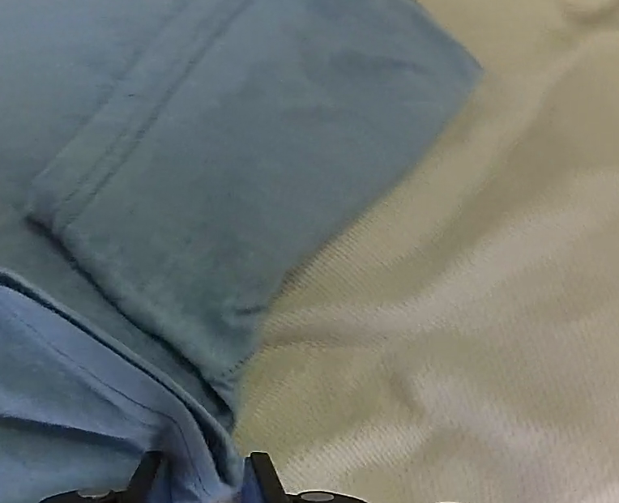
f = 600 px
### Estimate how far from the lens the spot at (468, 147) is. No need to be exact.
9 inches

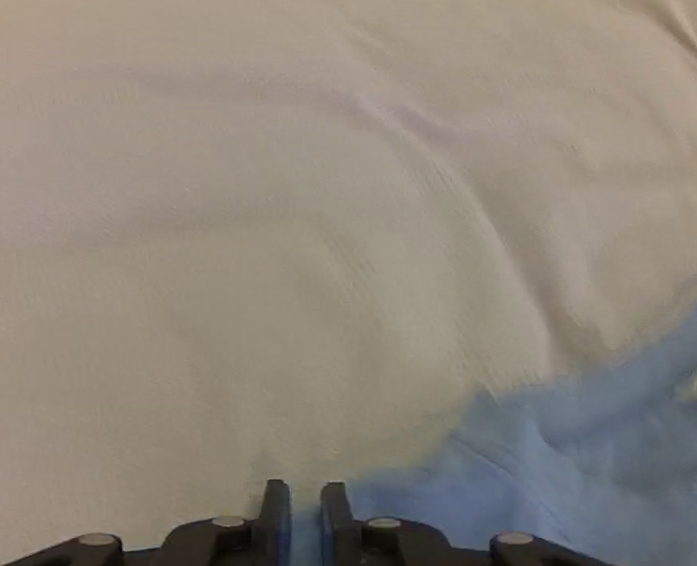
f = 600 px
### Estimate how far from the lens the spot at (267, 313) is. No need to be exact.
8 inches

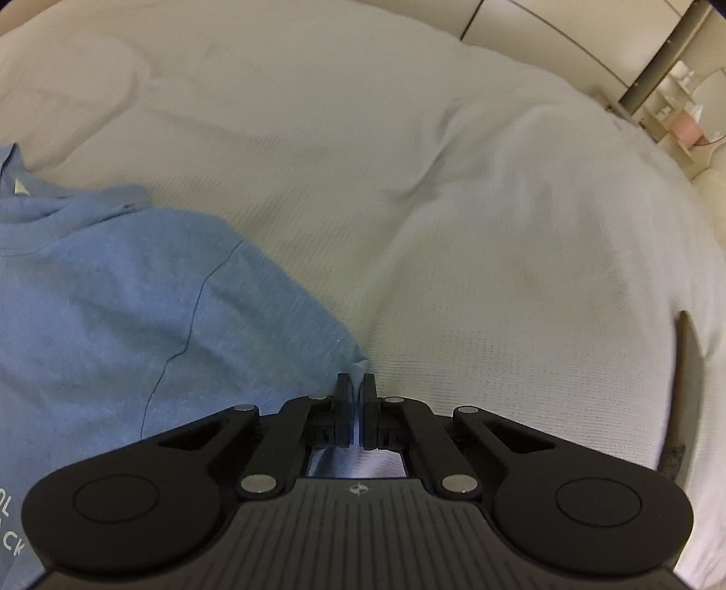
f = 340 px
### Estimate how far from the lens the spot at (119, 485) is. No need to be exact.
2 inches

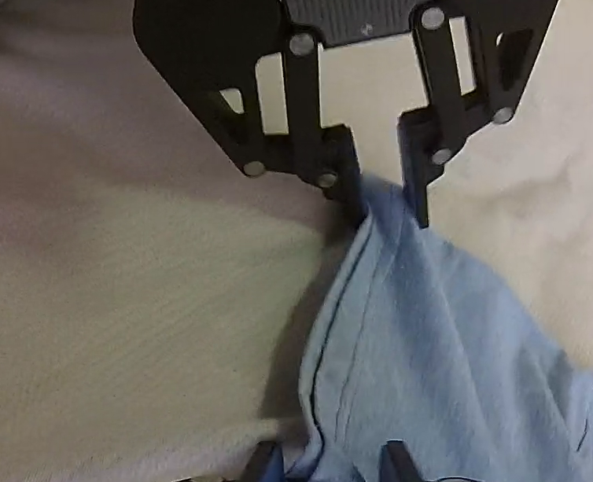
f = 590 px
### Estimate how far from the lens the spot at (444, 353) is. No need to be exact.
8 inches

